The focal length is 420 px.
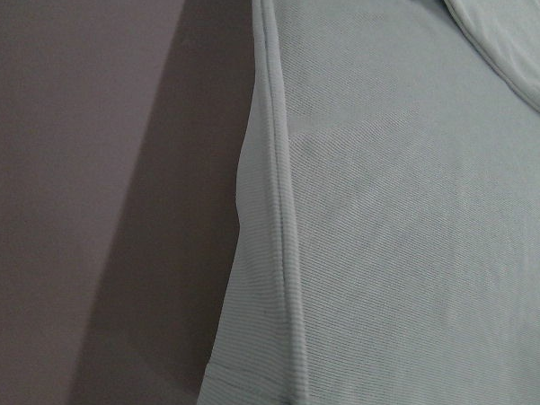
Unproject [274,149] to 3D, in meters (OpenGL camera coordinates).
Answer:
(0.002, 0.025, -0.200)

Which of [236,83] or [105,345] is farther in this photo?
[236,83]

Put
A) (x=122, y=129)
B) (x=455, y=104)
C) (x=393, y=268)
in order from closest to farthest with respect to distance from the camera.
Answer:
(x=122, y=129)
(x=393, y=268)
(x=455, y=104)

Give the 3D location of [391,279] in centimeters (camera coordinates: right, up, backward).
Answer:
(9.0, -5.8, -31.1)

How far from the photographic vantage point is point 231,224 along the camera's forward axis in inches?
10.00

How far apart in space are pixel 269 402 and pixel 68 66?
0.635 ft

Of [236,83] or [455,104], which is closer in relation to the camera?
[236,83]

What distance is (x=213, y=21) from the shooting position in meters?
0.269

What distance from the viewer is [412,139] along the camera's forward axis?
345 mm

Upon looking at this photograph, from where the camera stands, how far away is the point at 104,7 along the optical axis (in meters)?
0.235

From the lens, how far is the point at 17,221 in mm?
200

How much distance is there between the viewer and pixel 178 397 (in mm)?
224

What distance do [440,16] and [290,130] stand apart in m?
0.217

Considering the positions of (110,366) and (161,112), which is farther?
(161,112)

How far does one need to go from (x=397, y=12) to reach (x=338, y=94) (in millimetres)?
112

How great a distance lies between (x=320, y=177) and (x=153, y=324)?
0.474 feet

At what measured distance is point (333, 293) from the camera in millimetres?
283

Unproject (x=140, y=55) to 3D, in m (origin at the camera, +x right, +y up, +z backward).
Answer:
(-0.074, 0.085, -0.242)

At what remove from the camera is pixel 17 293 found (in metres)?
0.196

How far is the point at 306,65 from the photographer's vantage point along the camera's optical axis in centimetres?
30.0

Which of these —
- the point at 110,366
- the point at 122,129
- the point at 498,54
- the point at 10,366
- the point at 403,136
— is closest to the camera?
the point at 10,366

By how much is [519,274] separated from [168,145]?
345mm

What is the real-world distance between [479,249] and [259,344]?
268 mm
